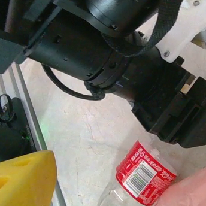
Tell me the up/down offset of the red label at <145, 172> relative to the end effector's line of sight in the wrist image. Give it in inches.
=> Down by 5 inches.
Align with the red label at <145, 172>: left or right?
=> Right.
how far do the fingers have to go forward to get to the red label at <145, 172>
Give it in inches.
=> About 4 inches.
